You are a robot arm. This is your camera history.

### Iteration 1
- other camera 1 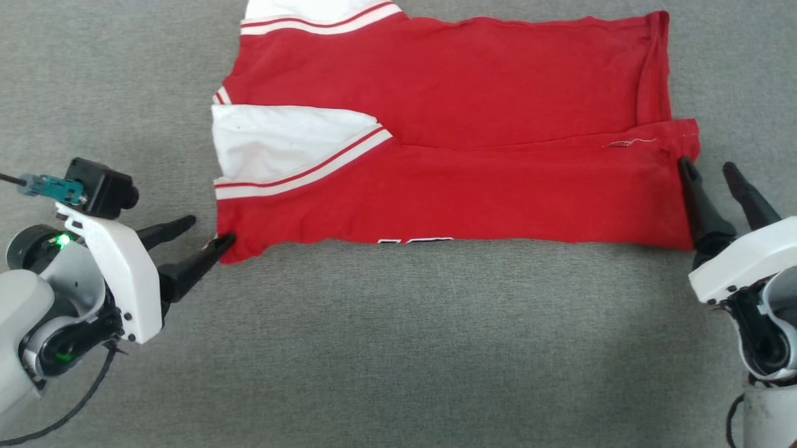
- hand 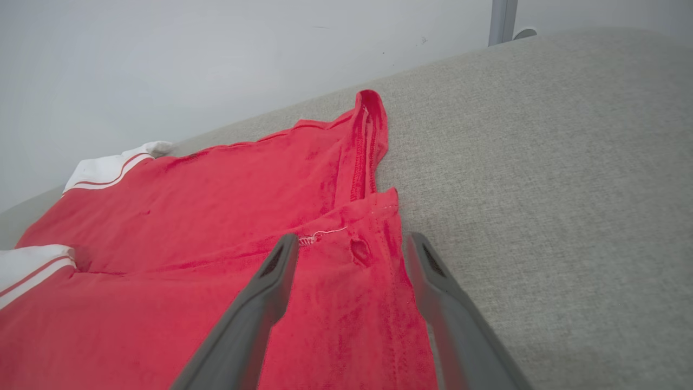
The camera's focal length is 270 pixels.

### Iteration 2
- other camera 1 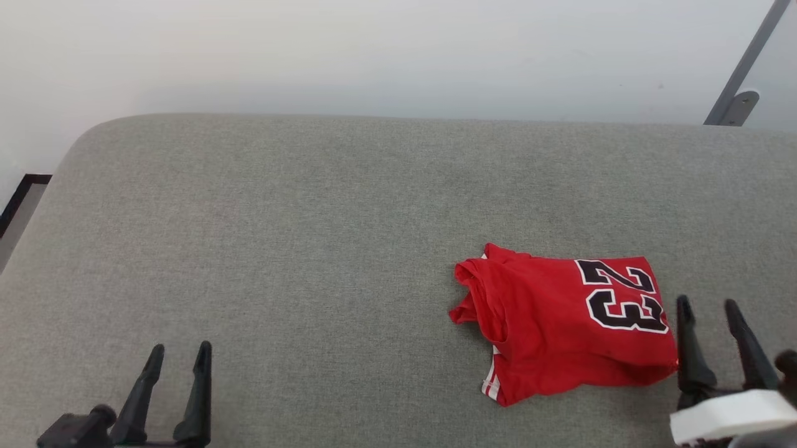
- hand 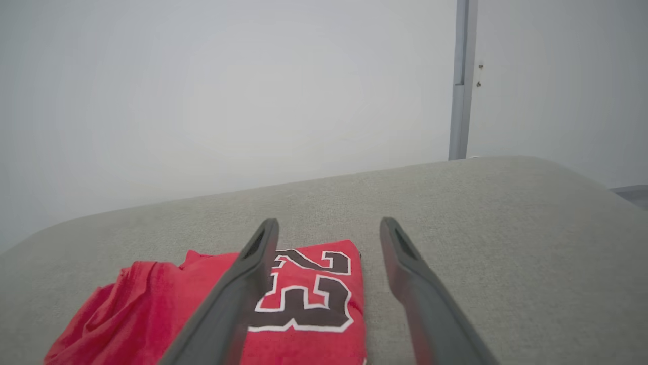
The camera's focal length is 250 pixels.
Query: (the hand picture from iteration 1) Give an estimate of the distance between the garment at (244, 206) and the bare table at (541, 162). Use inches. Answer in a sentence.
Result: The distance from the garment at (244, 206) to the bare table at (541, 162) is 8.8 inches.
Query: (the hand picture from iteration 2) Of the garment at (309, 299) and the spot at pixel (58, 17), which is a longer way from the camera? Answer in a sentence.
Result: Between the garment at (309, 299) and the spot at pixel (58, 17), the more distant from the lens is the spot at pixel (58, 17).
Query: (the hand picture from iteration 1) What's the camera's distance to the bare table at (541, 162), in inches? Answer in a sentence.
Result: In camera coordinates, the bare table at (541, 162) has a depth of 7.0 inches.
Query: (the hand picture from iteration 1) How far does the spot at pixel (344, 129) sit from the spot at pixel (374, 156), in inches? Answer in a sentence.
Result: The Euclidean distance from the spot at pixel (374, 156) to the spot at pixel (344, 129) measures 2.0 inches.
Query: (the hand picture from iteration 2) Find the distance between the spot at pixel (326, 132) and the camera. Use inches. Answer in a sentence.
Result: Looking through the camera, the spot at pixel (326, 132) is about 23.4 inches away.
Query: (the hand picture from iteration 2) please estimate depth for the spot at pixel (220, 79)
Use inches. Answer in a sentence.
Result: The spot at pixel (220, 79) lies at roughly 21.3 inches from the camera.
